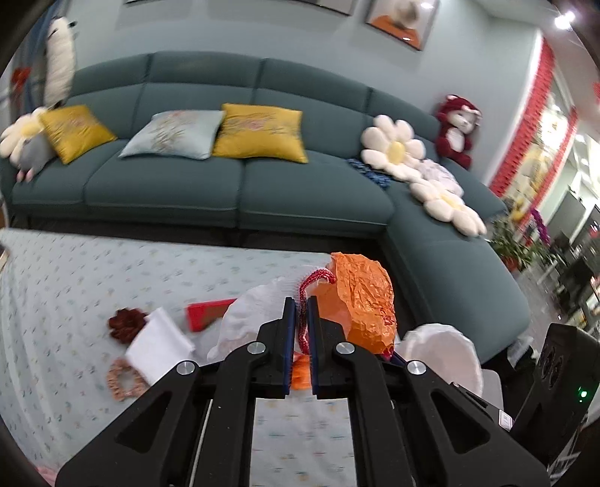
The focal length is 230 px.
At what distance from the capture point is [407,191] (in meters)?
1.144

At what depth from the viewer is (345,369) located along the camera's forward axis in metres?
0.069

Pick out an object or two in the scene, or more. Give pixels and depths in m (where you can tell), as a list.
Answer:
- patterned tablecloth [75,270]
- red card [206,312]: 0.343 m
- pink scrunchie [122,380]
- white napkin [157,346]: 0.284 m
- dark red scrunchie [125,324]: 0.288 m
- teal sofa [240,180]: 0.865 m

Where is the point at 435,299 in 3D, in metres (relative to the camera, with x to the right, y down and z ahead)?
(0.479, 0.201, 0.707)

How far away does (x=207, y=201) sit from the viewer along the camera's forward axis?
79.9 cm

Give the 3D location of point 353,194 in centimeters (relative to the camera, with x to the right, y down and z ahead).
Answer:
(23.1, -21.3, 97.9)

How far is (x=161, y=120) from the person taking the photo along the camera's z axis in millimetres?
813

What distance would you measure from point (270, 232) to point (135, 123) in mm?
1044

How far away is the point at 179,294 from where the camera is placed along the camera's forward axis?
1.273 feet

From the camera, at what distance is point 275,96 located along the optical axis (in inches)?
44.95

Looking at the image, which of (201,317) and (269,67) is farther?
(269,67)

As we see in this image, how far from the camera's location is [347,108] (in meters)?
1.288

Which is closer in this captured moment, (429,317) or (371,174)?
(429,317)

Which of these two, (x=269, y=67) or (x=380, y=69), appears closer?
(x=269, y=67)

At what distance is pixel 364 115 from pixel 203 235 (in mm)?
1234

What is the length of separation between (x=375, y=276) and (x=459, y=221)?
40.19 inches

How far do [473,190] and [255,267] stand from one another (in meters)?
1.622

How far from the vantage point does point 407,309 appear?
0.991m
